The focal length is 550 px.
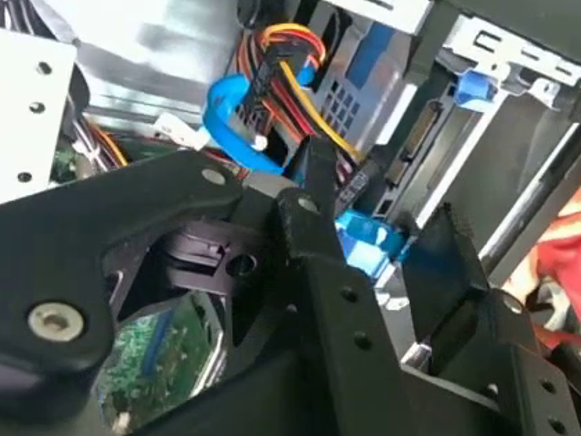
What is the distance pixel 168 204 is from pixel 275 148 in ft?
0.602

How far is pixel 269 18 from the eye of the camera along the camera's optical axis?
0.276m

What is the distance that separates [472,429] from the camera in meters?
0.080

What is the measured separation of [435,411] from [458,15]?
123 millimetres

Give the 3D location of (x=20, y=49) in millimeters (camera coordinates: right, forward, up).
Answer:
(-59, 126, 37)

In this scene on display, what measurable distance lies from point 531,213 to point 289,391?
0.205 m

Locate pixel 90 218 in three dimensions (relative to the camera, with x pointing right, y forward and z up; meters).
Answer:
(-0.030, 0.085, 0.000)

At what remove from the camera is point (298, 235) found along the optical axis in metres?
0.102

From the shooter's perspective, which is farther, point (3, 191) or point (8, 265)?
point (3, 191)

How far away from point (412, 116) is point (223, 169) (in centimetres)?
11.8

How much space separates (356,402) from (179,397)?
1.147 feet

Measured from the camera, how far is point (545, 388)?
0.089 meters

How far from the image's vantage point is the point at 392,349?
0.080 metres

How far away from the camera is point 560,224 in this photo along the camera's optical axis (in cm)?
49.0

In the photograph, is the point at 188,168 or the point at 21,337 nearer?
the point at 21,337

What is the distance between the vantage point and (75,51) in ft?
0.431

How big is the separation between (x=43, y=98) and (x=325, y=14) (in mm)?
153

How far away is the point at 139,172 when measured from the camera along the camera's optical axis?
10.0 centimetres

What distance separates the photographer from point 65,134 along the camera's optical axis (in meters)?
0.242

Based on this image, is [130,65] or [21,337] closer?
[21,337]

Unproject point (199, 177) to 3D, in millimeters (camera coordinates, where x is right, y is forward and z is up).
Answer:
(-17, 106, 8)

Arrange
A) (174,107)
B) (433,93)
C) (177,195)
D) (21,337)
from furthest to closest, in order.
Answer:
1. (174,107)
2. (433,93)
3. (177,195)
4. (21,337)

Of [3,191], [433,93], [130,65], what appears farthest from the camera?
[130,65]
